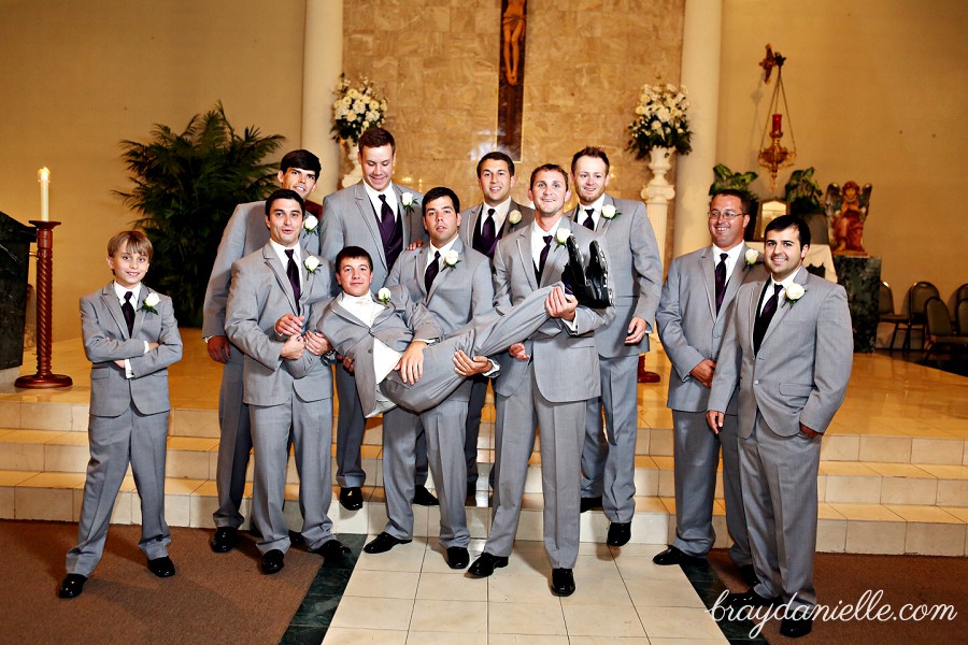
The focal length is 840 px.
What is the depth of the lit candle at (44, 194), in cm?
550.8
